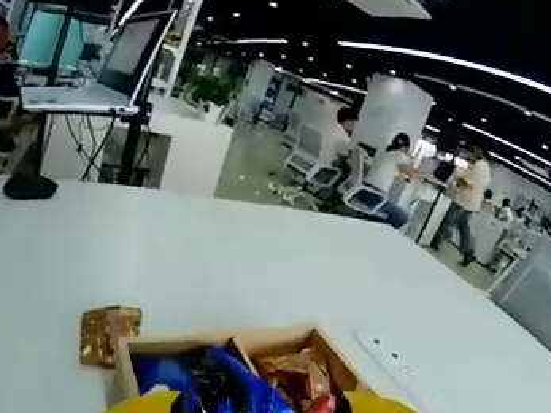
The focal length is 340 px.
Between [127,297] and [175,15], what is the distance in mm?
601

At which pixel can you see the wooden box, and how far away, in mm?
(145, 361), 224 mm

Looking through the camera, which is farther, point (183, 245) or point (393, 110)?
point (393, 110)

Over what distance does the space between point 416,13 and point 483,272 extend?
3.705 meters

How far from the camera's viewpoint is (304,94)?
5.330m

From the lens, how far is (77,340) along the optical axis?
0.249 meters

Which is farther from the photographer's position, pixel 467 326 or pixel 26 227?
pixel 467 326

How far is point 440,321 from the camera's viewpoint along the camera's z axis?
1.794 feet

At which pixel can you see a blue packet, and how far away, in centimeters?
[219,394], 17.9 centimeters

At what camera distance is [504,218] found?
4.563 metres

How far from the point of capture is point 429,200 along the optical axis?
348.6 centimetres

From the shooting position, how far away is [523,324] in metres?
0.859

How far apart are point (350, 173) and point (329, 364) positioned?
3.152 metres

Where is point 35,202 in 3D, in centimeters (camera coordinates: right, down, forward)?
(-38.6, -1.7, 44.1)

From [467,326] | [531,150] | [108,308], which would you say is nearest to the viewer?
[108,308]

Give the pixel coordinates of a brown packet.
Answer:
(108, 334)

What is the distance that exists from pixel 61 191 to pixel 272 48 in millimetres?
5643

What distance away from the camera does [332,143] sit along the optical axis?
3.405 m

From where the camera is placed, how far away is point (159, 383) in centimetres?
18.3

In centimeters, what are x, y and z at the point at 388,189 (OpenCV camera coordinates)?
(108.6, -17.6, 309.8)
